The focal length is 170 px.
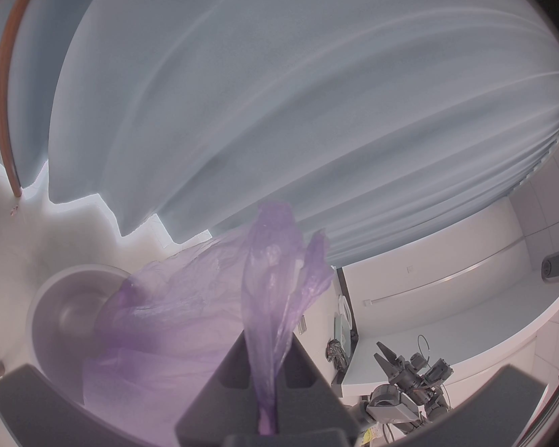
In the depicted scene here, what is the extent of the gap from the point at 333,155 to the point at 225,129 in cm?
16.6

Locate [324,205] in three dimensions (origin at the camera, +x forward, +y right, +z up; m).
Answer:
(0.489, 0.129, 0.052)

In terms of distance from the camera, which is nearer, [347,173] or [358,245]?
[347,173]

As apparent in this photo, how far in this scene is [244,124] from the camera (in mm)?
253

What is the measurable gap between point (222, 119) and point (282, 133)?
99 millimetres

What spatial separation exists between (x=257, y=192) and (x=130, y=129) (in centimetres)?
24.8

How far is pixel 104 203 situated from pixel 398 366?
0.891m

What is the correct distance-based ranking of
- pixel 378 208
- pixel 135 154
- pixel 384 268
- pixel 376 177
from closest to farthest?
1. pixel 135 154
2. pixel 376 177
3. pixel 378 208
4. pixel 384 268

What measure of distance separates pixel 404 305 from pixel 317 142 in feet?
7.827

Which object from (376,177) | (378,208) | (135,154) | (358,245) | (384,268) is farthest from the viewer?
(384,268)

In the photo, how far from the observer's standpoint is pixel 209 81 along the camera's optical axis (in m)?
0.165

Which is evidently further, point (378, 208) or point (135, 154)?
point (378, 208)

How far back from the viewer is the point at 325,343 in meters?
1.270

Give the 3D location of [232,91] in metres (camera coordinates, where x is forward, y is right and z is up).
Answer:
(0.171, -0.052, 0.155)

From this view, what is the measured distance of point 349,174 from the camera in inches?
17.42

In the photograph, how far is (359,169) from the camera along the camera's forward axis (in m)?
0.429

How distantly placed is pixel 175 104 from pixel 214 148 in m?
0.098

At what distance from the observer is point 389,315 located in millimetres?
1814

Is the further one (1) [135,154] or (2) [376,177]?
(2) [376,177]

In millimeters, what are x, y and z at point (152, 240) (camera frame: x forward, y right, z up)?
(518, -444, -59)

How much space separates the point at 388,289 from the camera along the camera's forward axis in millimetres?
1889

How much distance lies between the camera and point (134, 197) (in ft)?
0.944

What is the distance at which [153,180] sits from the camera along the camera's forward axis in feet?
0.849
